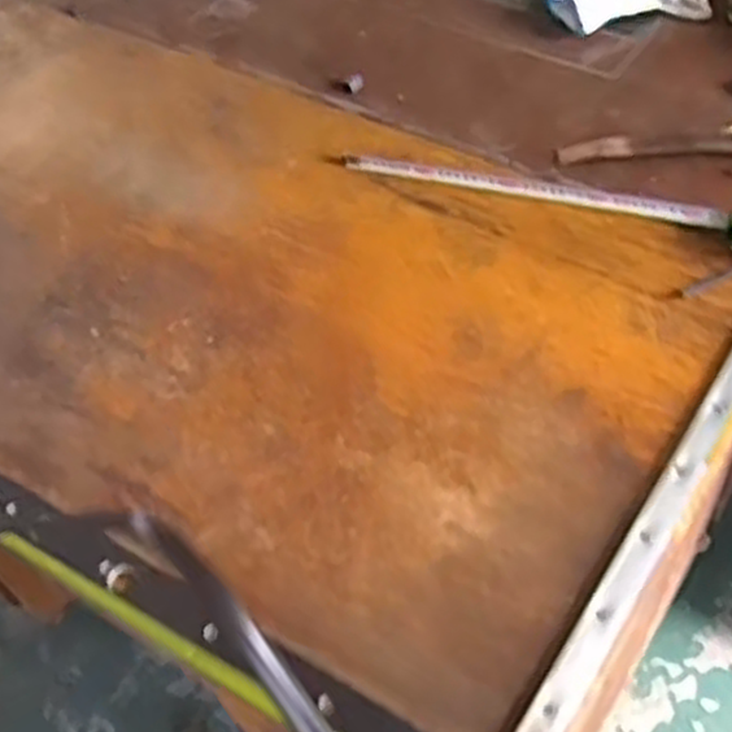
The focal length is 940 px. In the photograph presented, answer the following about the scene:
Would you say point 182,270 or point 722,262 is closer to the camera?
point 722,262

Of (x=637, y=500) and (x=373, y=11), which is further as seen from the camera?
(x=373, y=11)

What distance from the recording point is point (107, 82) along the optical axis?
128.8cm

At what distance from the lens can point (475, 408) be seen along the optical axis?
0.887 meters

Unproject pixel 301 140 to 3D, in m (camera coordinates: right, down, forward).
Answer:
(-0.075, -0.264, 1.164)

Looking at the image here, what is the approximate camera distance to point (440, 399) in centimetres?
89.9

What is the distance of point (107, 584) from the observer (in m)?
0.818

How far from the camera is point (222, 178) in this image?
1144 millimetres

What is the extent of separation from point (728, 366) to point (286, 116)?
62.1cm

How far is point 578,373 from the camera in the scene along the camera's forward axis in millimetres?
892

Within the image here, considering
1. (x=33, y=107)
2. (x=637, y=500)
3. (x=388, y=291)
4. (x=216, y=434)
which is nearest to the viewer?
(x=637, y=500)

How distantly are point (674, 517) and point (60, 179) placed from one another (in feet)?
2.722

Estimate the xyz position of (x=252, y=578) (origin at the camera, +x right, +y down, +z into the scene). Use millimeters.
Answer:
(-99, 187, 814)

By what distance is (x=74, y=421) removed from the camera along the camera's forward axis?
0.941m

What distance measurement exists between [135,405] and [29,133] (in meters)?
0.489

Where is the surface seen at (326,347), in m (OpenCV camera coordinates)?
(-0.039, -0.017, 0.963)

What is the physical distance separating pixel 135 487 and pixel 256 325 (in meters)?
0.218

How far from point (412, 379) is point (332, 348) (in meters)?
0.094

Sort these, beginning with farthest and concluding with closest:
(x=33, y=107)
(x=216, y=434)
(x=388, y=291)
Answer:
1. (x=33, y=107)
2. (x=388, y=291)
3. (x=216, y=434)

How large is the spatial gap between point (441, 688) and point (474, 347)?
0.347 metres

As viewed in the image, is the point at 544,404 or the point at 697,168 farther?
the point at 697,168

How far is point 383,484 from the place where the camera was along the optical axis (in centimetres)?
85.2

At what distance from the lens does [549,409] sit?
87.4 centimetres
